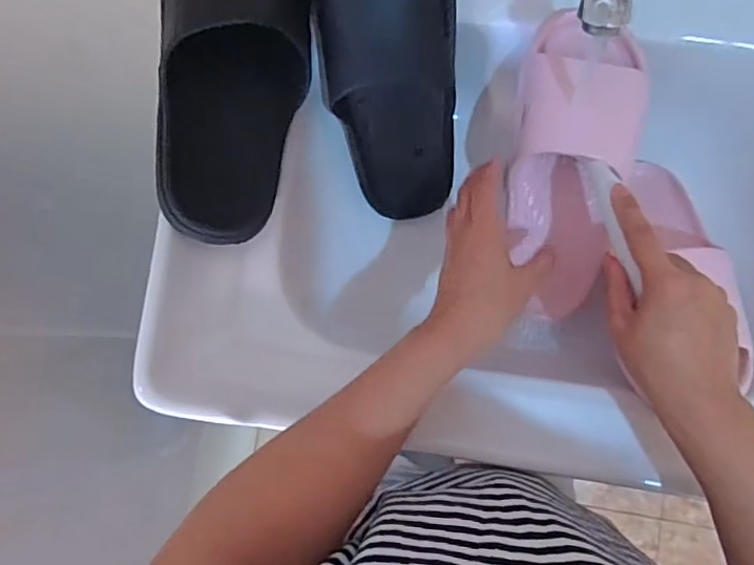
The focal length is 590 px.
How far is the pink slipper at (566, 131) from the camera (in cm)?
50.0
